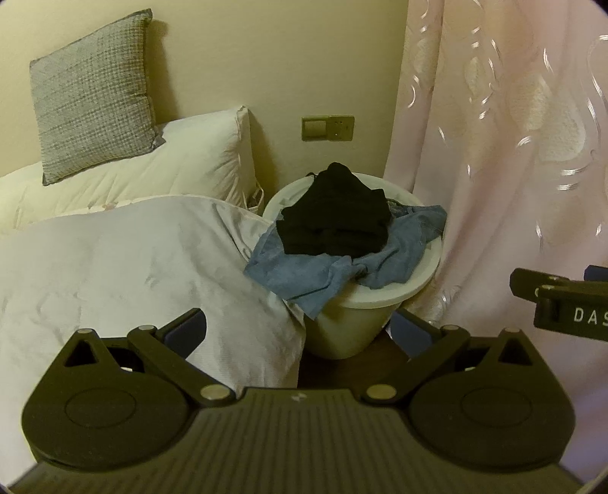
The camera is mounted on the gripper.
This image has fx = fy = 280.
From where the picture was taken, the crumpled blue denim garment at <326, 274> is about 45 cm away.
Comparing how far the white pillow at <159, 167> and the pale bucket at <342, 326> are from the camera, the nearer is the white pillow.
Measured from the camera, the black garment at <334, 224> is 52 cm away.
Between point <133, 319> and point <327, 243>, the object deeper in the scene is point <327, 243>.
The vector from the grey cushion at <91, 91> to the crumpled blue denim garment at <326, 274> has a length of 58 cm.
